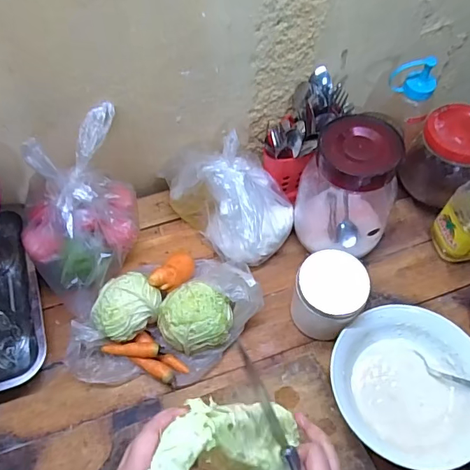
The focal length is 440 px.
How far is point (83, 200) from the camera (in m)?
0.527
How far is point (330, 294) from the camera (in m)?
0.550
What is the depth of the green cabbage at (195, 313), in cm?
59.2
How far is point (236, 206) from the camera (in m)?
0.582
